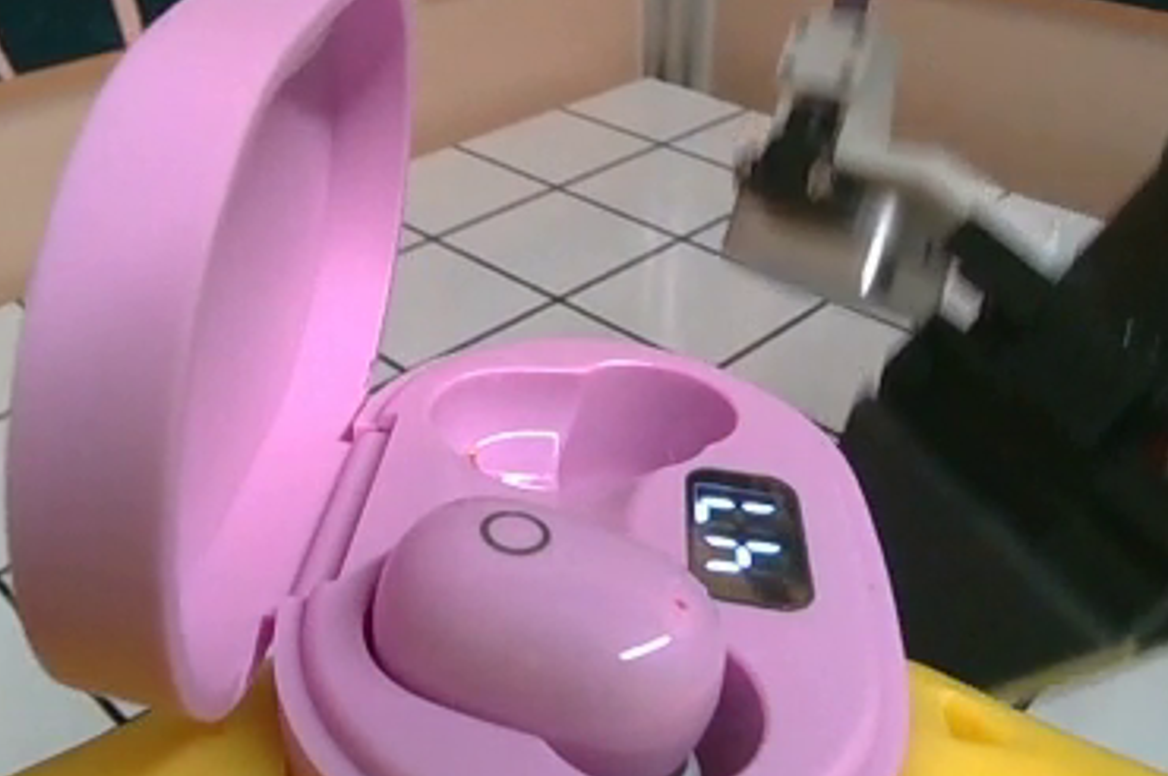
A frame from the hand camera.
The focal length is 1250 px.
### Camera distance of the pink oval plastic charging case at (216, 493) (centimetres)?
The depth is 8.3 cm.

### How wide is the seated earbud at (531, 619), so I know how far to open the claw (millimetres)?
It measures about 13 mm.

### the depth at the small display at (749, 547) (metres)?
Roughly 0.087 m.

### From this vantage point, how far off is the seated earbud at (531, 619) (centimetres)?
Approximately 7.0 cm.

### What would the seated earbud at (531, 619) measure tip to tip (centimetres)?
Looks like 2.1 cm.

